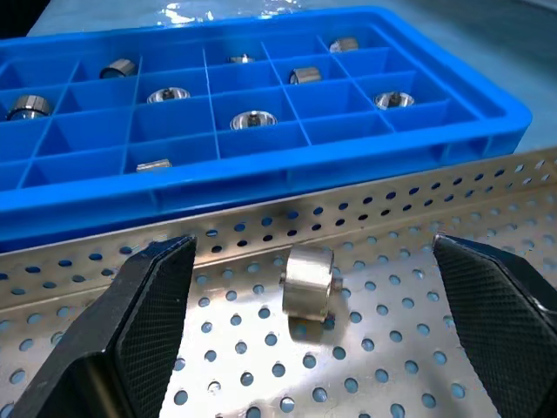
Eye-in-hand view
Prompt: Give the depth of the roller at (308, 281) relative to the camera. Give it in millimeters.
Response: 149 millimeters

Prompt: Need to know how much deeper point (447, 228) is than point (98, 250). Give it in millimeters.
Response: 48 millimeters

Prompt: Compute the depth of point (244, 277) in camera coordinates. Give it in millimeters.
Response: 187 millimeters

